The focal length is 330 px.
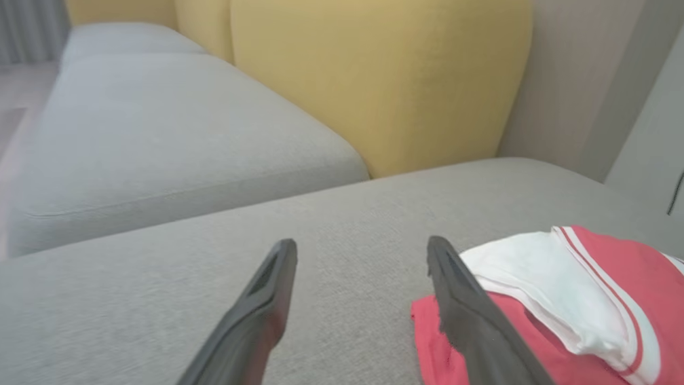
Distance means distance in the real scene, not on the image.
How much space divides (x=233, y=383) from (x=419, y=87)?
591mm

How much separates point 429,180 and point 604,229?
23.2 centimetres

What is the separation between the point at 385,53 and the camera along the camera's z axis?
620 mm

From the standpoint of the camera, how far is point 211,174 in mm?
519

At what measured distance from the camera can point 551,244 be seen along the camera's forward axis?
26.4 centimetres

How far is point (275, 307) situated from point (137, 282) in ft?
0.80

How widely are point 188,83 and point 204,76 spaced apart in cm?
10.1

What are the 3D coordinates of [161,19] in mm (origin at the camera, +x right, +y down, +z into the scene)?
(-1198, -1149, 2317)

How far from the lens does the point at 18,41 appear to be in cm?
266.6

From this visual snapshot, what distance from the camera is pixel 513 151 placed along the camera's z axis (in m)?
0.76

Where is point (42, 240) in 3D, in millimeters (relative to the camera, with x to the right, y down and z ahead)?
(-375, 60, 417)

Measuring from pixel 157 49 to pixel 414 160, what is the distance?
1295mm

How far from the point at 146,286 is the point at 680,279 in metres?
0.41

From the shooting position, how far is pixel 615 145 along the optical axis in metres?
0.71

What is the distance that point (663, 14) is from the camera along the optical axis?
22.14 inches

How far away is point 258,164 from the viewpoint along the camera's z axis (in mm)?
558

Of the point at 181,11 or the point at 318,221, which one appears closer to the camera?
the point at 318,221

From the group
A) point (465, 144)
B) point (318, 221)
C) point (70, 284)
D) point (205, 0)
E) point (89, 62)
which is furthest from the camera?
point (205, 0)

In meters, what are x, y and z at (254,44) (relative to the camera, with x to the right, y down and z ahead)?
(-0.295, -0.502, 1.181)

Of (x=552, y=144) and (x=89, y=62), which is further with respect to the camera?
(x=89, y=62)

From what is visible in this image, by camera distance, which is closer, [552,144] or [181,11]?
[552,144]

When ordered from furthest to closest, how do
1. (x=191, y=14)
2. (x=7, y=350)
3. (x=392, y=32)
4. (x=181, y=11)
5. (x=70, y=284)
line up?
(x=181, y=11) → (x=191, y=14) → (x=392, y=32) → (x=70, y=284) → (x=7, y=350)

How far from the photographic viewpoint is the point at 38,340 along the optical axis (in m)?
0.21
